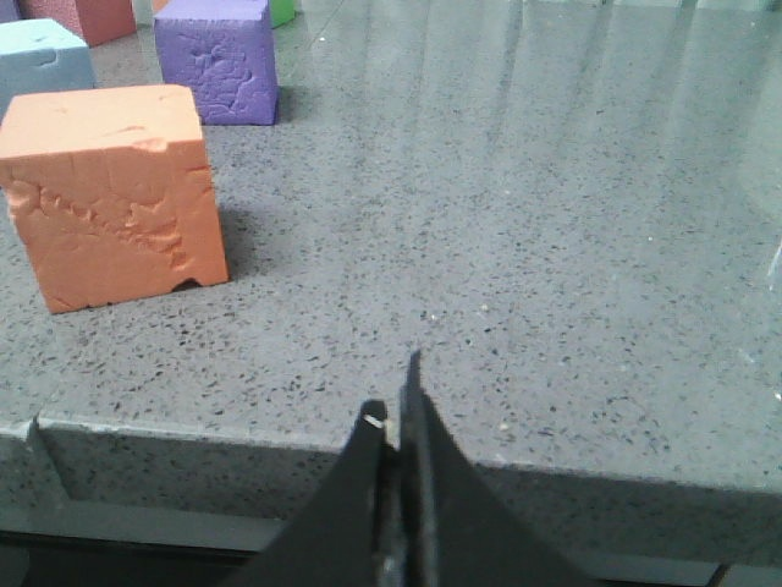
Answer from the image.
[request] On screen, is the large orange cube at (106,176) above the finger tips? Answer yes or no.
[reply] yes
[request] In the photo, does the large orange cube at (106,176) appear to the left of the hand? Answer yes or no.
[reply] yes
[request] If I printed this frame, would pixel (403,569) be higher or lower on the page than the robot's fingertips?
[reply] lower
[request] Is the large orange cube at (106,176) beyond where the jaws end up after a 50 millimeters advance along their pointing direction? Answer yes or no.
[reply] yes
